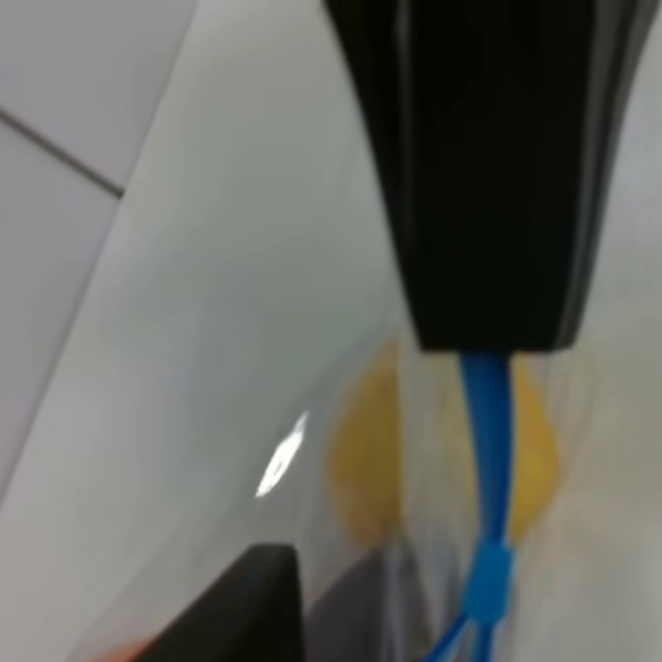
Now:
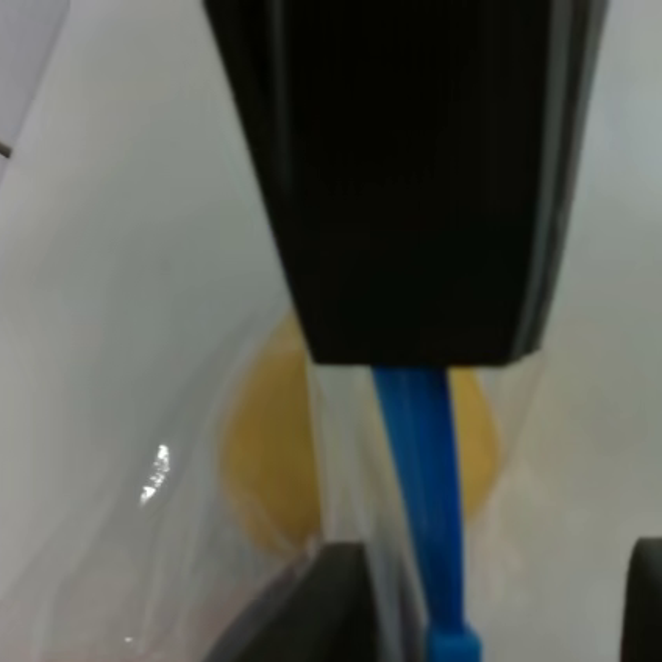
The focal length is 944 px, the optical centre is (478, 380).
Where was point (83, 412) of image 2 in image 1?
[183, 421]
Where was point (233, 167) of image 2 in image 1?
[316, 208]
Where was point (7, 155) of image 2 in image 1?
[119, 195]
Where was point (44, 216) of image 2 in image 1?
[148, 250]
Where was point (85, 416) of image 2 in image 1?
[184, 424]
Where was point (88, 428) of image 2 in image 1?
[187, 435]
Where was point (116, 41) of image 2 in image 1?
[212, 97]
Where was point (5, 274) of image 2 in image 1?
[113, 300]
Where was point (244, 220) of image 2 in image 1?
[325, 254]
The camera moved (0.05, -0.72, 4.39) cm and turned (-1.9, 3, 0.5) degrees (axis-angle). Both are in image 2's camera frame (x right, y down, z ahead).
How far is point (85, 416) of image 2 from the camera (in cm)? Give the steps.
Match in image 1: (184, 424)
Lens distortion: small
Corrected for the turn = (184, 424) rotated by (1.9, -3, -0.5) degrees = (129, 396)
Shift in x = 129 − 85 = 44 px
Pixels from centre = 129 − 478 = -349 px
Depth = (focal length × move right − pixels from centre × move ahead) ÷ shift = (944 × 0.05 − (-349) × 4.39) ÷ 44 = (47.2 − (-1532.11)) ÷ 44 = 1579.31 ÷ 44 = 35.9 cm
